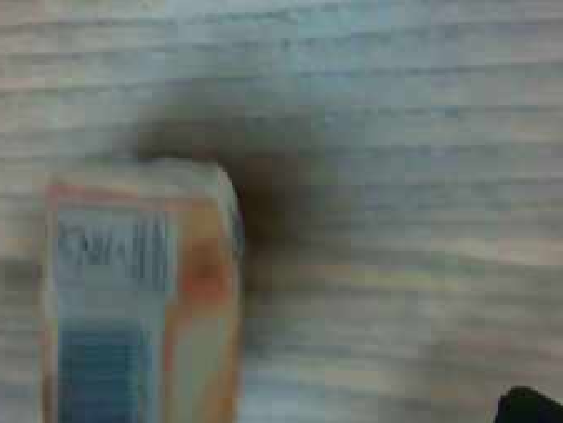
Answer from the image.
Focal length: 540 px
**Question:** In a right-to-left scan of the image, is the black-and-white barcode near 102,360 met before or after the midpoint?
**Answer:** after

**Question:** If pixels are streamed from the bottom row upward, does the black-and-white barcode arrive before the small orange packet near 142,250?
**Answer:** yes

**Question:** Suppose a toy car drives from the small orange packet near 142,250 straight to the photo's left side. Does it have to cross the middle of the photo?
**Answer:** no

